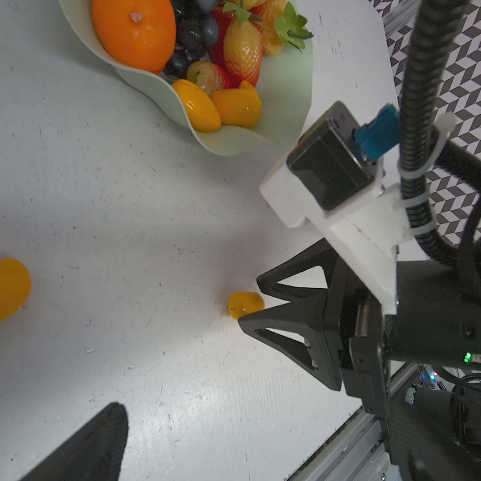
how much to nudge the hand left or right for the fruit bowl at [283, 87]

Right 3.9 centimeters.

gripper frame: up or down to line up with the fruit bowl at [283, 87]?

Up.

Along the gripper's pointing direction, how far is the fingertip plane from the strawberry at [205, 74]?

18.3 centimeters.

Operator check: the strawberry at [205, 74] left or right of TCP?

Left.

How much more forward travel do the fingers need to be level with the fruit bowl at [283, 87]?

23.9 centimeters.

